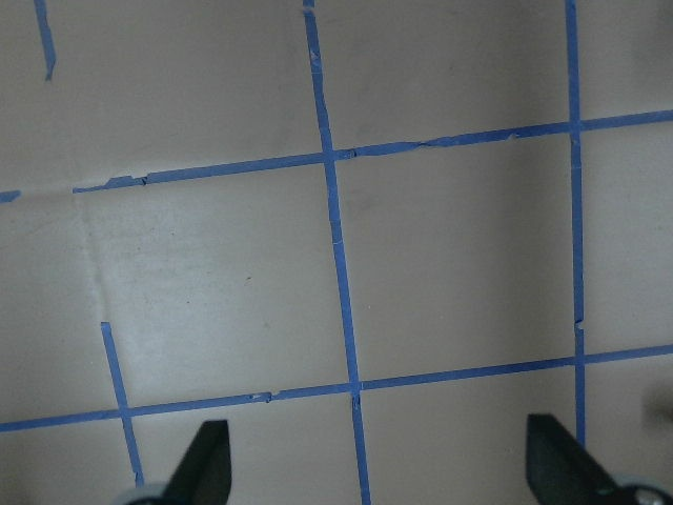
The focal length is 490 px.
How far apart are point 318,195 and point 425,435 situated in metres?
0.288

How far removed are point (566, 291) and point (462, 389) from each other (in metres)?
0.150

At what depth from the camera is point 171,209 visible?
1.583ft

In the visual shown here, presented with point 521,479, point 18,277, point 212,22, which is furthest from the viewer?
point 521,479

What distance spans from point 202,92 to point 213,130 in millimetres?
37

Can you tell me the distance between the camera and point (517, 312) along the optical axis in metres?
0.511

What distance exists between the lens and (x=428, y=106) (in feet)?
1.526

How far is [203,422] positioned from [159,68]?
364 mm

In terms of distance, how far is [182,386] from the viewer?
52.1 cm

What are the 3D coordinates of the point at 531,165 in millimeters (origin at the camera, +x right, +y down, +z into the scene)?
(190, -87, 479)

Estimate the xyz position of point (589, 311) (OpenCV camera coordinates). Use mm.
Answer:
(264, 61, 512)

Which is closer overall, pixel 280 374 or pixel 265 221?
pixel 265 221

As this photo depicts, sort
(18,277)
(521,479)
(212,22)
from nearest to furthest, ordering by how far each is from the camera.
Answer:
1. (212,22)
2. (18,277)
3. (521,479)

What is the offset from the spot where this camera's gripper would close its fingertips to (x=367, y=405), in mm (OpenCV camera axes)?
(20, 106, 369)

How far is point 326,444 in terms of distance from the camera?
1.770ft

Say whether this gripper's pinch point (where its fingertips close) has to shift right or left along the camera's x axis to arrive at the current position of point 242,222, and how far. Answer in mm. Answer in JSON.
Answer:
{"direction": "left", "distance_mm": 107}

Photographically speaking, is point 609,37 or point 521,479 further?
point 521,479

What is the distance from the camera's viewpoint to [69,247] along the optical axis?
48.8 centimetres

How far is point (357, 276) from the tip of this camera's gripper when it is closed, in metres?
0.342

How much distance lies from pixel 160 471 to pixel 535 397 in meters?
0.422

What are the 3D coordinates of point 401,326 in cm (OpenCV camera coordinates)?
(6.6, 7.6, 51.2)

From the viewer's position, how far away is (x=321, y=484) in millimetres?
550

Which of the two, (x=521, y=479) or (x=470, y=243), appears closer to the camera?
(x=470, y=243)

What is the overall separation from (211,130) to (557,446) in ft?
1.378

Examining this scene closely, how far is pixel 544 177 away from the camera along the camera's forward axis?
482 millimetres

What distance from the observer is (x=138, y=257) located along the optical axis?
1.614 ft

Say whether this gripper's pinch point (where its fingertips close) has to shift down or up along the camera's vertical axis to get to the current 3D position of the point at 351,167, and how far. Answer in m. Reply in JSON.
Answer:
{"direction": "up", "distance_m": 0.142}
